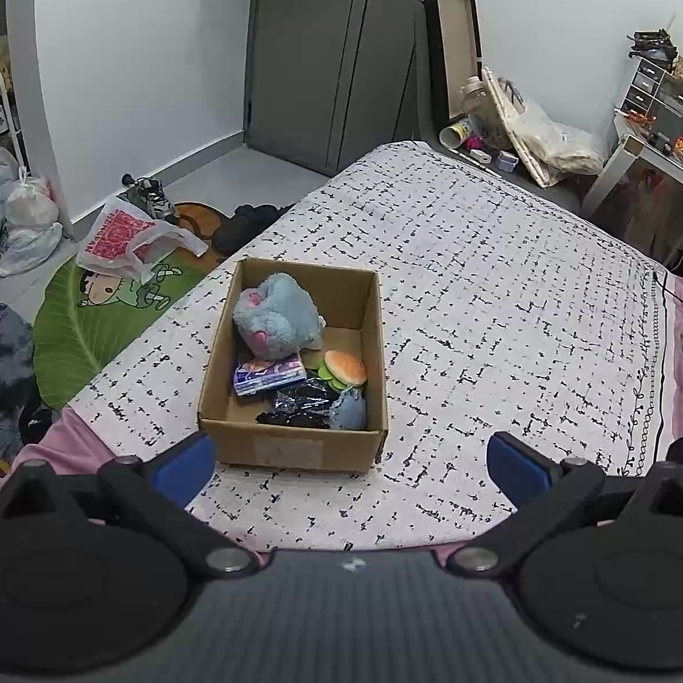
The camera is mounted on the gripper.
Picture-wise, does getting the blue plush toy seen at <278, 315> to the cardboard box seen at <295, 449> require moving it down or up?
=> Down
Does the blue plush toy seen at <278, 315> have a width below 4.7 inches? (yes/no)
=> Yes
The blue plush toy seen at <278, 315> needs to end up where the black wrapper seen at <300, 405> is; how far left/right, up/down and forward/back should it go by the camera's axes? Round it.
=> Right 1 inch / down 3 inches / forward 0 inches
